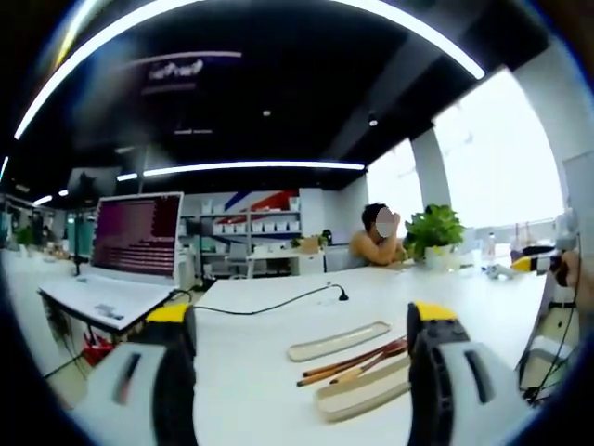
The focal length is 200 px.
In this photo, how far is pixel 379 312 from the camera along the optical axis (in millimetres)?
474

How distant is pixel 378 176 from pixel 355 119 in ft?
5.75

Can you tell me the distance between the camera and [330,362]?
10.63 inches

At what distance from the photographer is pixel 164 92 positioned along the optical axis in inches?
14.19

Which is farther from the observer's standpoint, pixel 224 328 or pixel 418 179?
pixel 418 179

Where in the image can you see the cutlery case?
(362, 394)

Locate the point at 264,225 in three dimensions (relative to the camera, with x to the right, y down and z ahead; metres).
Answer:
(-0.990, 0.118, 5.130)

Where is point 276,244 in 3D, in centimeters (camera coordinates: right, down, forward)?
(-44.0, 40.6, 326.6)

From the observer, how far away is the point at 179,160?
3296 millimetres

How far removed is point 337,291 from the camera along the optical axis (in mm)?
760

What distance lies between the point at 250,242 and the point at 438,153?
461.9 cm

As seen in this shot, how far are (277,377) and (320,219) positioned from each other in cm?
527.3

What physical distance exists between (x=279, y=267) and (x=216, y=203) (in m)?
2.62

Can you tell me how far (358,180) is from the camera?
489.7 cm

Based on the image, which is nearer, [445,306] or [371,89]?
[445,306]

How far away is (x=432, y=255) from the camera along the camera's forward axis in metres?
0.85

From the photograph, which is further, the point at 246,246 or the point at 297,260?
the point at 246,246

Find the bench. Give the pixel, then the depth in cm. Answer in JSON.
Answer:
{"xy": [268, 373], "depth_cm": 24.3}

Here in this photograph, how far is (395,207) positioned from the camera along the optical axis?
3491 mm
